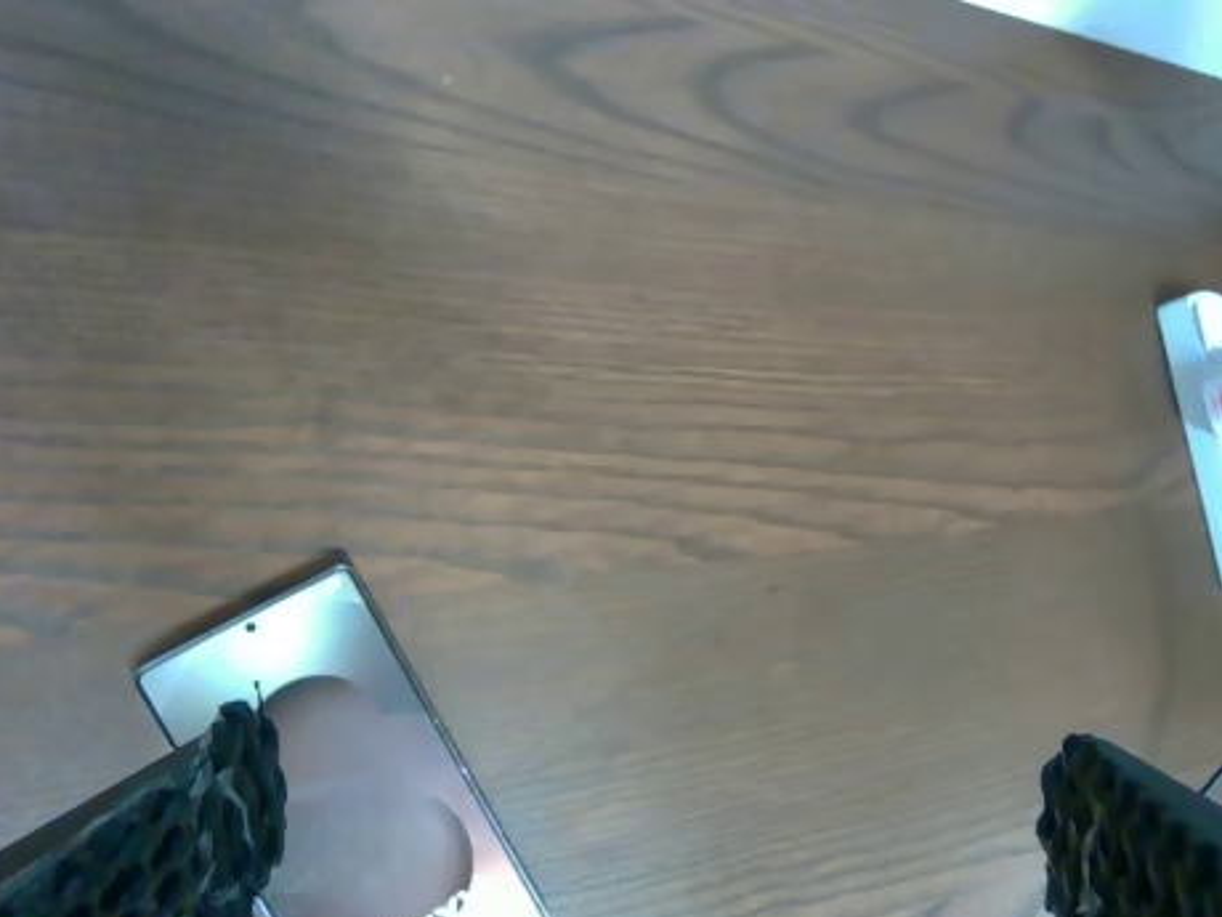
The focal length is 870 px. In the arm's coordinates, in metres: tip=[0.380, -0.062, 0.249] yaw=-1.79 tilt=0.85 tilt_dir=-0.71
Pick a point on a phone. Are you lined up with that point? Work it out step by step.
Phone: at (397, 878)
Spot straight below the gripper: (346, 733)
Error right in the picture ≈ 0.022 m
Error up in the picture ≈ -0.050 m
Picture right, in the arm's axes = (cos(yaw), sin(yaw)) = (cos(-1.79), sin(-1.79)) = (-0.217, -0.976)
Picture up, in the arm's axes = (-sin(yaw), cos(yaw)) = (0.976, -0.217)
Move = error right · picture right + error up · picture up = 0.022 · (-0.217, -0.976) + (-0.050) · (0.976, -0.217) = (-0.054, -0.011) m
Goal = tip + move = (0.380, -0.062) + (-0.054, -0.011) = (0.326, -0.073) m
Length of the move = √((-0.054)² + (-0.011)²) = 0.055 m
Lined up (within 0.02 m)? 0.055 ≥ 0.02, so no
